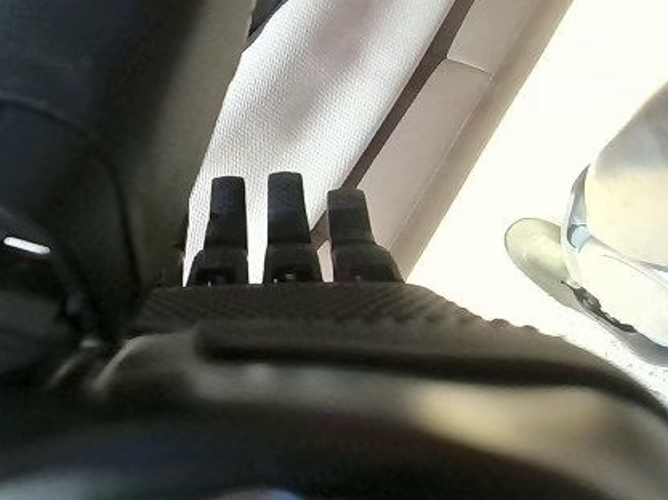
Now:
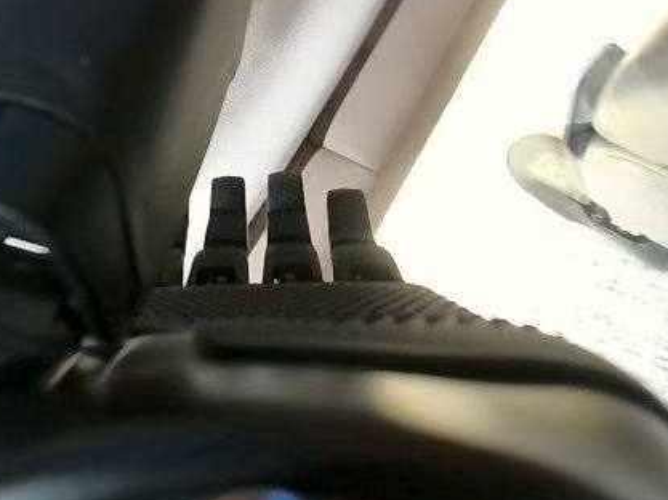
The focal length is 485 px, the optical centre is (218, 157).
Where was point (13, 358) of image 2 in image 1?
on the gripper
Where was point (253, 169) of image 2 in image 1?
hidden
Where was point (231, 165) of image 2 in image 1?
hidden
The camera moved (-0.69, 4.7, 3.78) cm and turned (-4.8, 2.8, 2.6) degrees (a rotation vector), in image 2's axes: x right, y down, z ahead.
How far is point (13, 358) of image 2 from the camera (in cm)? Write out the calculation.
Same point in image 1: it moves with the camera, so can't triangulate
Depth ≈ 5.3 cm
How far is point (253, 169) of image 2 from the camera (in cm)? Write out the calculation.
Same point in image 1: hidden, so can't triangulate
Depth ≈ 50.7 cm
